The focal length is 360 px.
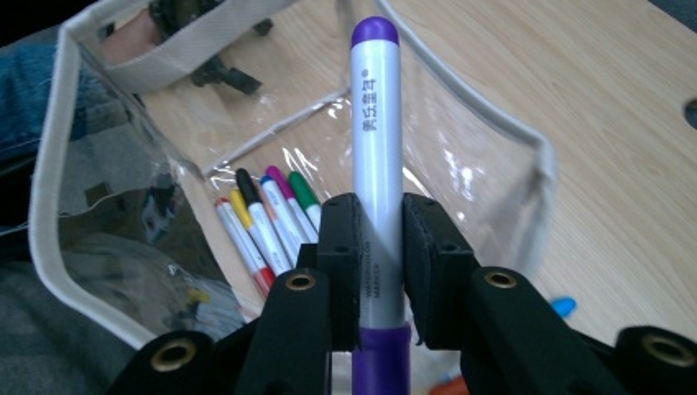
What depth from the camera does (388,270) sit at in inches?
4.43

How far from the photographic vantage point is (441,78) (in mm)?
167

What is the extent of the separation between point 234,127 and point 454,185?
253 mm

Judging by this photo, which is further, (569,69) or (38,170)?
(569,69)

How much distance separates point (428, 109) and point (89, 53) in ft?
1.03

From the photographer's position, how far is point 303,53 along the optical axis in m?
0.45

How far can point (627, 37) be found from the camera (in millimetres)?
427

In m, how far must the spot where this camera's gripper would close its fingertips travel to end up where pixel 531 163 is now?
0.08

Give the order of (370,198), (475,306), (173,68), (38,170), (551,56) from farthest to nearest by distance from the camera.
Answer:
1. (551,56)
2. (173,68)
3. (38,170)
4. (370,198)
5. (475,306)

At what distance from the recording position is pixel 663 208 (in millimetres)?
343

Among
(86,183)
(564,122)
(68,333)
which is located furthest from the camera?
(564,122)

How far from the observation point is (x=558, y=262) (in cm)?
33.0

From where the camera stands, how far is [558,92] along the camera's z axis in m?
0.40

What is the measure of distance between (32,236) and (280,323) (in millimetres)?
157

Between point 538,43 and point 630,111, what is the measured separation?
0.13 m

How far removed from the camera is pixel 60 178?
0.552ft

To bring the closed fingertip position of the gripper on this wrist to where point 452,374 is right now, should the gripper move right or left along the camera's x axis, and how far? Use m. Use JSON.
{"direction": "right", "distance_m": 0.077}

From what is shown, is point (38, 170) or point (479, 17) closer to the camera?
point (38, 170)

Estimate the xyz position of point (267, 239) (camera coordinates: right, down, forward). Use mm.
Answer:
(-75, 39, 332)

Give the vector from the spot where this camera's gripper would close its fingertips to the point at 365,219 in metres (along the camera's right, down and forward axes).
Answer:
(-0.003, 0.001, 0.006)

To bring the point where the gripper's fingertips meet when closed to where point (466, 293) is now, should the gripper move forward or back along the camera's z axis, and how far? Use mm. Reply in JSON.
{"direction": "back", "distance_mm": 33}

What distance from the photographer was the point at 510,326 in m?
0.06

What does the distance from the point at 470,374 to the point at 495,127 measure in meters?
0.11

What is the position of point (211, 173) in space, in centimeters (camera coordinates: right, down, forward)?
(-14.7, -2.6, 38.5)

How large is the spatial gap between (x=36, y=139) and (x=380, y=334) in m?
0.47

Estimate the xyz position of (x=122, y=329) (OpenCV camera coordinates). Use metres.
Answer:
(-0.086, 0.051, 0.135)

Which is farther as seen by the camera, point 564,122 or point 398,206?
point 564,122
